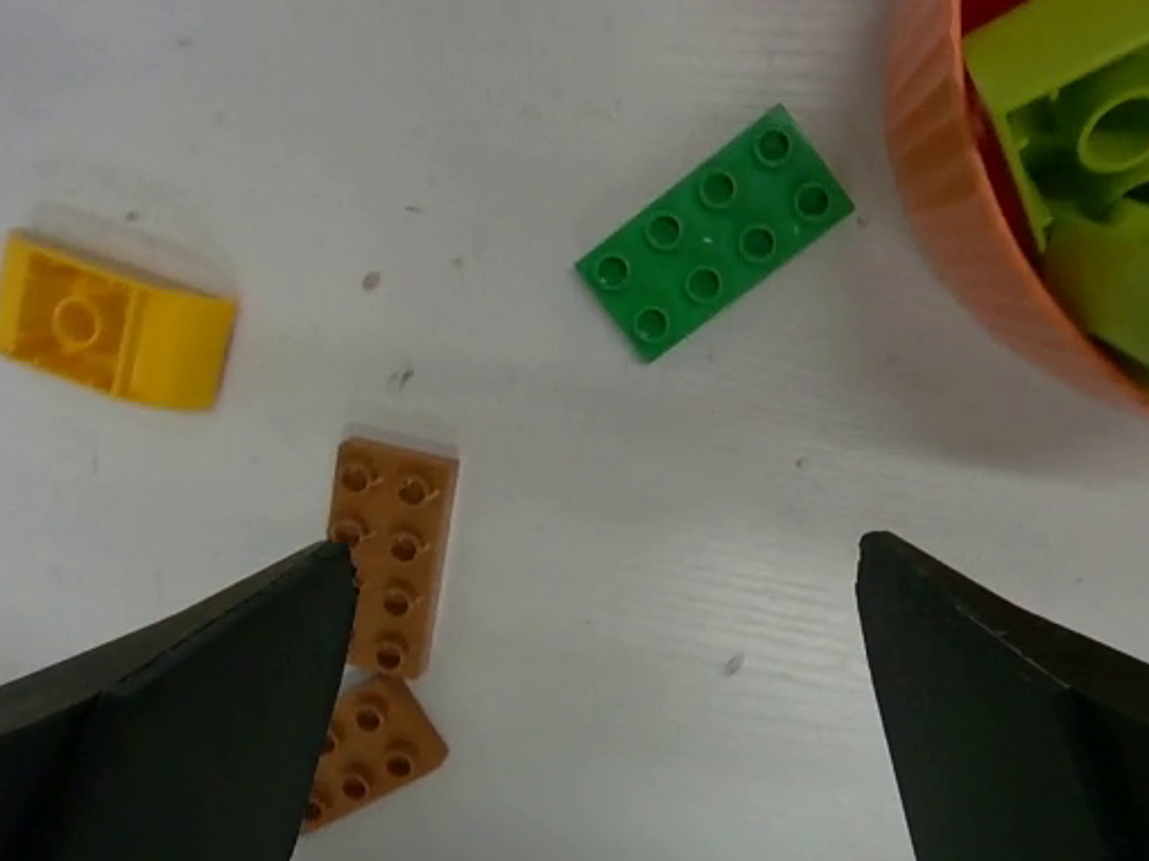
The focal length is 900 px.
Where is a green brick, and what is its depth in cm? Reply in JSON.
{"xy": [715, 231], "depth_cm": 21.8}
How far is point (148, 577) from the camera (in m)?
0.26
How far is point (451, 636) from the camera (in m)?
0.26
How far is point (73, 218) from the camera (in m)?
0.24
